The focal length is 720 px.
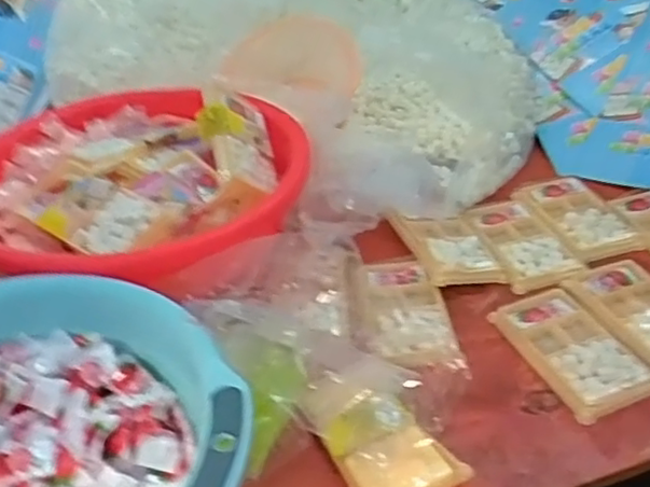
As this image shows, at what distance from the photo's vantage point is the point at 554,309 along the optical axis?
24.46 inches

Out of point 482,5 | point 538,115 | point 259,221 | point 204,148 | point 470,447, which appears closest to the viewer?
point 470,447

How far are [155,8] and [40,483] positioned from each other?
0.640m

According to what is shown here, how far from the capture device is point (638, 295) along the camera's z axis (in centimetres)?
62.6

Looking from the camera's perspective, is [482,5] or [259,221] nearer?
[259,221]

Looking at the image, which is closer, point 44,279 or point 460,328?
point 44,279

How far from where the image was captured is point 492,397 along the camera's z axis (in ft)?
1.875

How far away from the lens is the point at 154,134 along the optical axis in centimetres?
75.3

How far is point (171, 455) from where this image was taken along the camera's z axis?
0.477 m

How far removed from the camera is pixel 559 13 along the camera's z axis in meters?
0.944

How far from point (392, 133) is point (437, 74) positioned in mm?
108

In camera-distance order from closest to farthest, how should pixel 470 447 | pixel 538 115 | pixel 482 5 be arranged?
pixel 470 447 < pixel 538 115 < pixel 482 5

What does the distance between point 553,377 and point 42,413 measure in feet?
1.250

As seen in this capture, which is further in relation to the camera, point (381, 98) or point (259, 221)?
point (381, 98)

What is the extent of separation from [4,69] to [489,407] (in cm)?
71.3

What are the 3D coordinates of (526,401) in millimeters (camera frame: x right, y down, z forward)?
(159, 125, 560)

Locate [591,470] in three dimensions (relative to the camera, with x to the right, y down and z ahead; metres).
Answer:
(0.190, 0.162, 0.504)

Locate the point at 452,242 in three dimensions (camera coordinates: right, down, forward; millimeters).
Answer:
(124, -1, 697)

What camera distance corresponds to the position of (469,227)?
0.732 m

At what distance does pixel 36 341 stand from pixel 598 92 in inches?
27.31

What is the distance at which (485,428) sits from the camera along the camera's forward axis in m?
0.538

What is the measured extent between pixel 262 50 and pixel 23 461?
0.579 meters

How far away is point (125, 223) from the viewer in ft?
2.004
